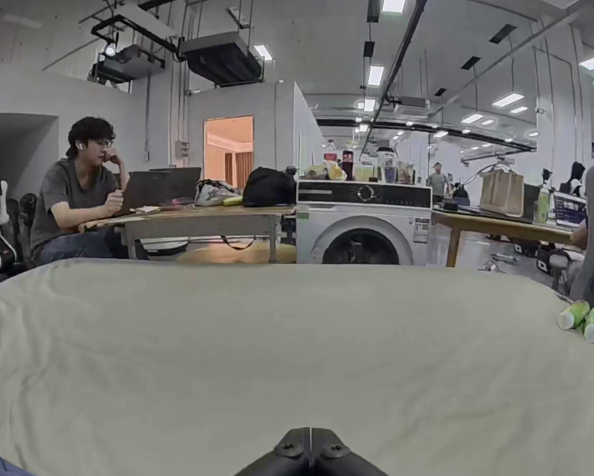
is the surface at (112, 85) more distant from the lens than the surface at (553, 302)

Yes.

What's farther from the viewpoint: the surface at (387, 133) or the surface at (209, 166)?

surface at (387, 133)

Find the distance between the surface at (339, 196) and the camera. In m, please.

1.26

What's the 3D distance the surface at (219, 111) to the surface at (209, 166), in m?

1.21

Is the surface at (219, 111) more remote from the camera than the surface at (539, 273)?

Yes.

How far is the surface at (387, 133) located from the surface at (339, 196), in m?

6.99

